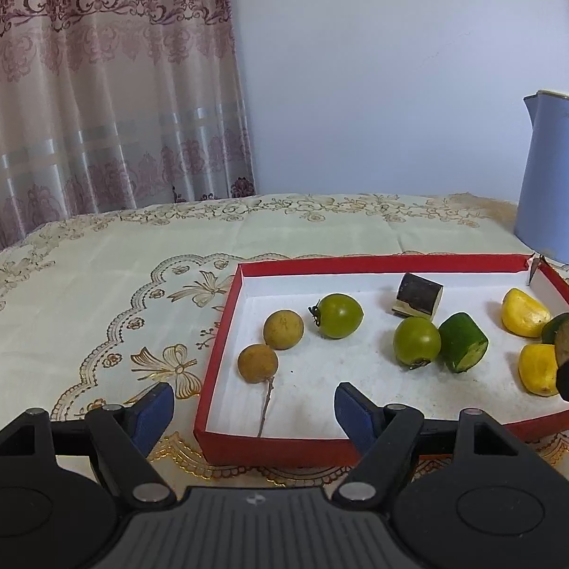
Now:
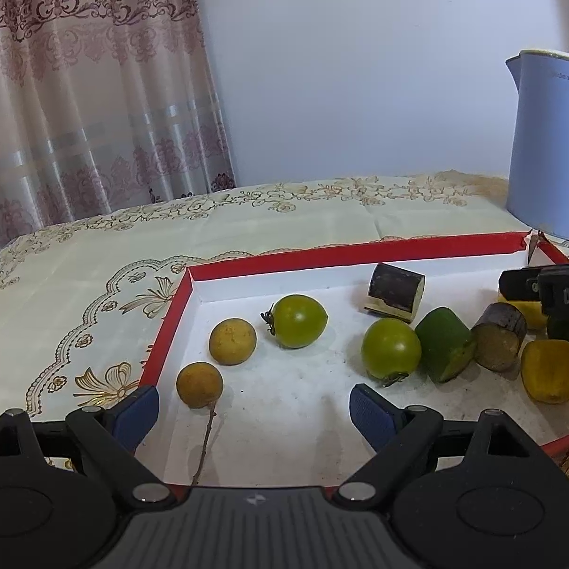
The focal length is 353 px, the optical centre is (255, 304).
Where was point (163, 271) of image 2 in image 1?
[207, 266]
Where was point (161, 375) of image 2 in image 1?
[224, 354]
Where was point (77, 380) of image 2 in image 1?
[133, 357]
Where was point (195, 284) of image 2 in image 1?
[244, 279]
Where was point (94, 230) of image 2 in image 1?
[130, 223]
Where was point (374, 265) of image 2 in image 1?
[402, 274]
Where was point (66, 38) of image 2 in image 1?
[104, 33]
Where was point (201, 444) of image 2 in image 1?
[260, 413]
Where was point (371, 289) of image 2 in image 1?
[399, 294]
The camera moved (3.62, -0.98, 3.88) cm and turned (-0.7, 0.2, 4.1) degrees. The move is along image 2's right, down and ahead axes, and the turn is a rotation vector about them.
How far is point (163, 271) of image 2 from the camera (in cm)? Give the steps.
Match in image 1: (207, 266)
Lens distortion: small
Corrected for the turn = (207, 266) rotated by (0.7, -0.2, -4.1) degrees = (203, 265)
Shift in x = 203 − 163 = 40 px
Pixels from centre = 203 − 255 = -52 px
Depth = (focal length × move right − pixels from centre × move ahead) / shift = (353 × 3.62 − (-52) × 3.88) / 40 = (1277.86 − (-201.76)) / 40 = 1479.62 / 40 = 37.0 cm
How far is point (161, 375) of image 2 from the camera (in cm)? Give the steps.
Match in image 1: (224, 354)
Lens distortion: small
Corrected for the turn = (224, 354) rotated by (0.7, -0.2, -4.1) degrees = (226, 352)
Shift in x = 226 − 161 = 65 px
Pixels from centre = 226 − 255 = -29 px
Depth = (focal length × move right − pixels from centre × move ahead) / shift = (353 × 3.62 − (-29) × 3.88) / 65 = (1277.86 − (-112.52)) / 65 = 1390.38 / 65 = 21.4 cm
